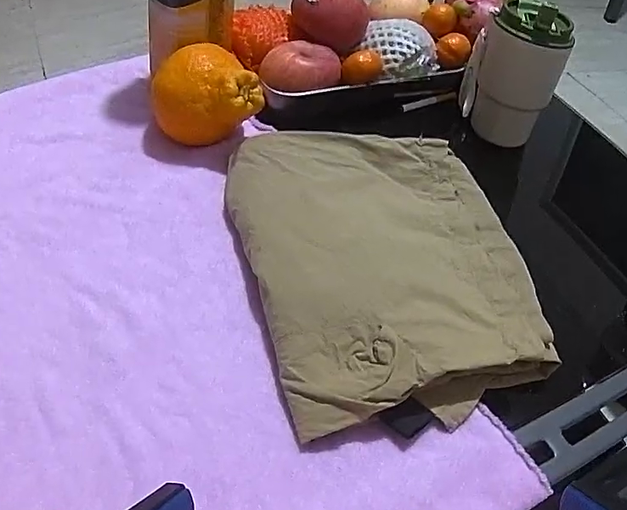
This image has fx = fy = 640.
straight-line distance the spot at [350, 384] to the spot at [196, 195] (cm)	23.8
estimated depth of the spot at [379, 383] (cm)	38.9
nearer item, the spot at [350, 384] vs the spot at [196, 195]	spot at [350, 384]
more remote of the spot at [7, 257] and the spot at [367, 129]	spot at [367, 129]
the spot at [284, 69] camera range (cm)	60.3
